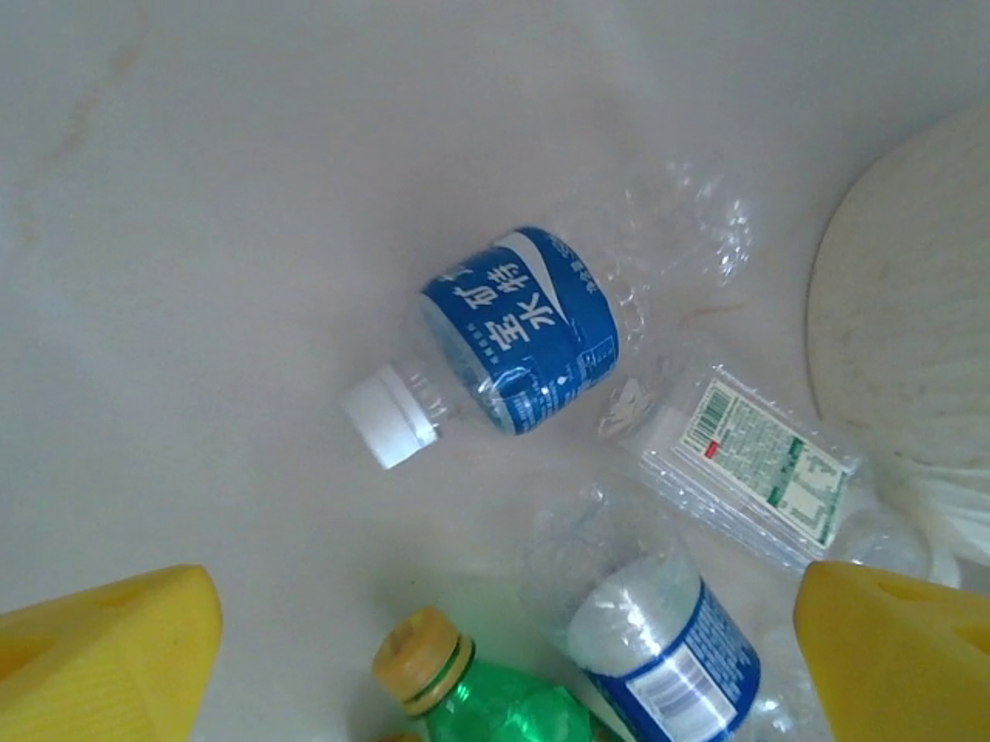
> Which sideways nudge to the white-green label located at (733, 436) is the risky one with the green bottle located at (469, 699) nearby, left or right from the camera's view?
Left.
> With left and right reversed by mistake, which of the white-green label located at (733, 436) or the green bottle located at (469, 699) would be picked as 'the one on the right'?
The green bottle.
